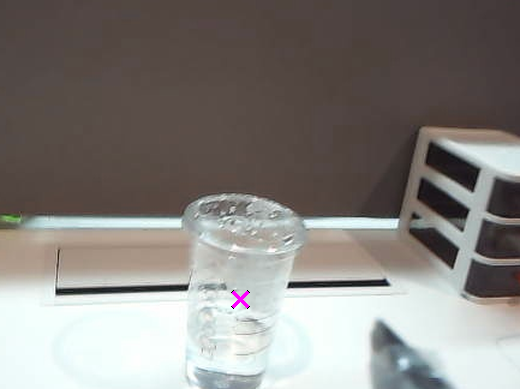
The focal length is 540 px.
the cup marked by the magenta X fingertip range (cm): 32
